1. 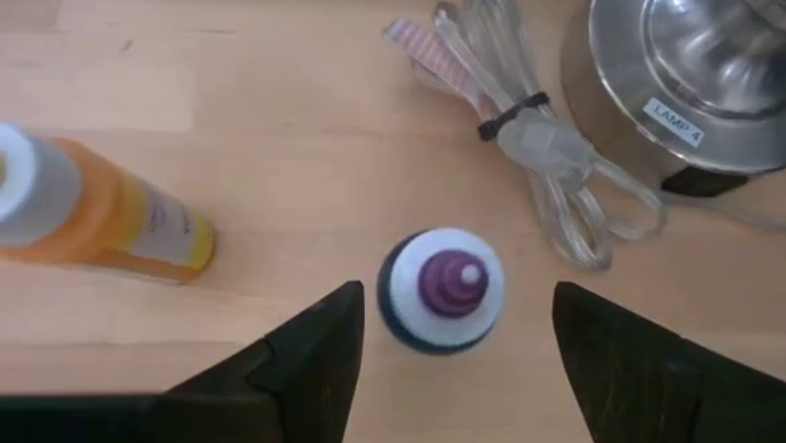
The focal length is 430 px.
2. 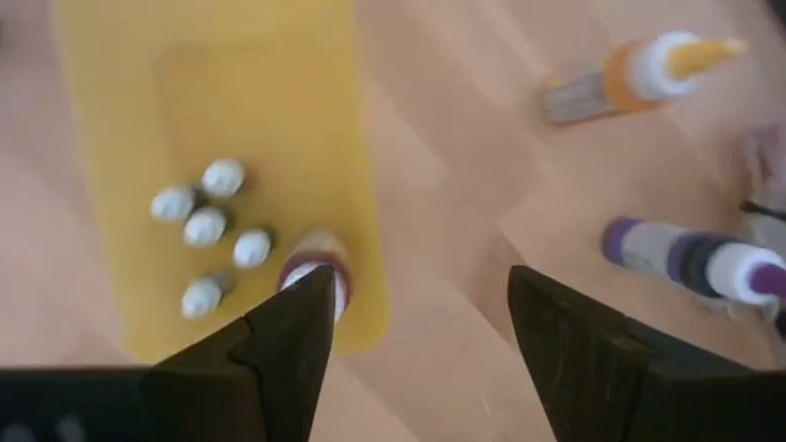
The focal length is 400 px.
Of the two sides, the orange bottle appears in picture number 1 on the left.
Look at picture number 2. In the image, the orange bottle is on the right.
